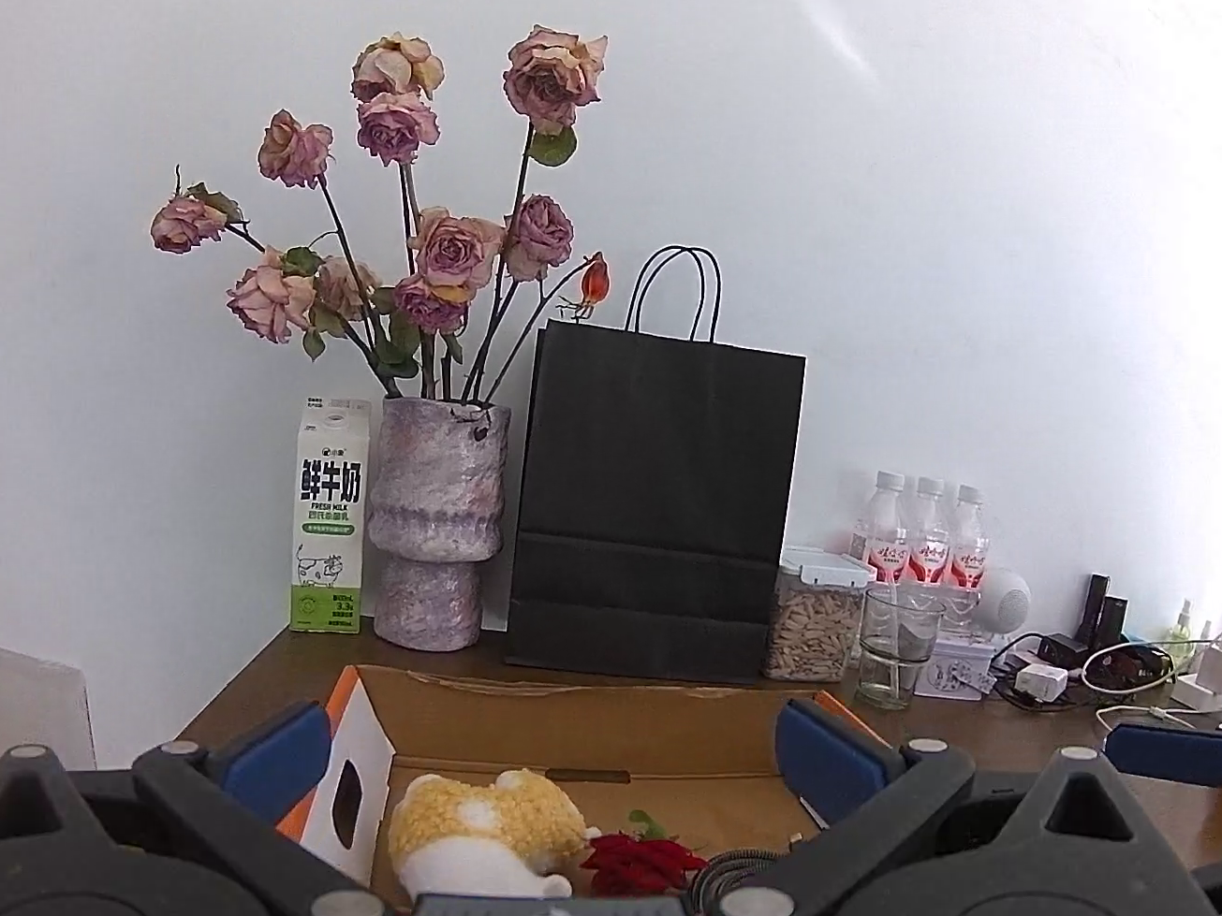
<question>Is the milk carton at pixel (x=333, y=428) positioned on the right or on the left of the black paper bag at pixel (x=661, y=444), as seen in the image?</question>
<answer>left</answer>
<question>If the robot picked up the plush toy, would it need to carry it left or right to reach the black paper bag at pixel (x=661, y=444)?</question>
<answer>right</answer>
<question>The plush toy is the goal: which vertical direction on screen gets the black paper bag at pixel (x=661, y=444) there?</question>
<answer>down</answer>
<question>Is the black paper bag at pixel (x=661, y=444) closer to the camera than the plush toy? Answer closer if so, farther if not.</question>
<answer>farther</answer>
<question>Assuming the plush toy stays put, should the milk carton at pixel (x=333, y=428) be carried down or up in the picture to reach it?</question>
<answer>down</answer>
